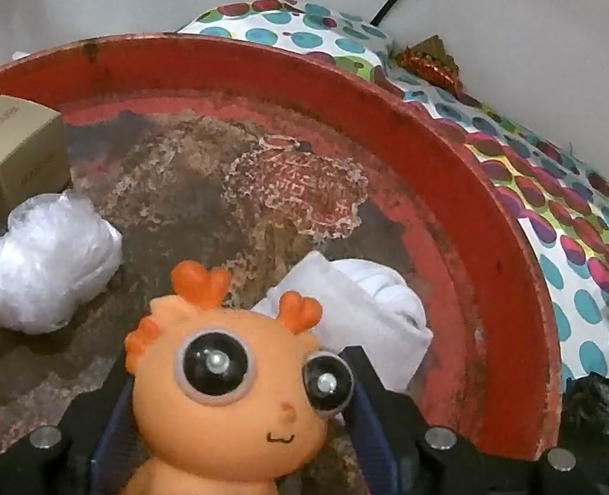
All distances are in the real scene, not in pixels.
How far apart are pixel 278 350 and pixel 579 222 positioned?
289 millimetres

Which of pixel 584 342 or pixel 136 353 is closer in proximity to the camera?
pixel 136 353

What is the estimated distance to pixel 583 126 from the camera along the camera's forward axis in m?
0.33

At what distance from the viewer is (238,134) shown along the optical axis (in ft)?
0.81

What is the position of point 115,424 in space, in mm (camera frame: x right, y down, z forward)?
(-38, 37, 77)

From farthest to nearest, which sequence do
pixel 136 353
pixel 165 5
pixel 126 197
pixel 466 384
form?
pixel 165 5
pixel 126 197
pixel 466 384
pixel 136 353

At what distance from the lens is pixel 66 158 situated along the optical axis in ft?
0.60

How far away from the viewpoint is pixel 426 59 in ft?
1.17

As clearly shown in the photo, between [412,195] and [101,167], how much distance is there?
17.4cm

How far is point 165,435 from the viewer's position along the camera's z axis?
3.21 inches

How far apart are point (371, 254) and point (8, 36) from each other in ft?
3.04

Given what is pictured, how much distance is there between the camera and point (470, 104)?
35.5cm

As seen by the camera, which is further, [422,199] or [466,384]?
[422,199]

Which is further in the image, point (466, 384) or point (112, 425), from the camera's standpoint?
point (466, 384)

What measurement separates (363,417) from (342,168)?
6.97 inches

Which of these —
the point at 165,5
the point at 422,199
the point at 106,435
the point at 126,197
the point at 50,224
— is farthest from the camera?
the point at 165,5

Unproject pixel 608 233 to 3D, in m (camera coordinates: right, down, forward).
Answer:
(0.248, -0.009, 0.285)

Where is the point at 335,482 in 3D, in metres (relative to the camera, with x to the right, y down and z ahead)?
(0.013, 0.082, 0.136)

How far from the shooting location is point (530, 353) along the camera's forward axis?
0.16 metres

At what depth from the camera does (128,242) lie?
18.1 centimetres

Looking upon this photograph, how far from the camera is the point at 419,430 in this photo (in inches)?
3.21

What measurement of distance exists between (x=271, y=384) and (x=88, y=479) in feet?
0.14

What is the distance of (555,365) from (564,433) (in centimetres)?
3.9
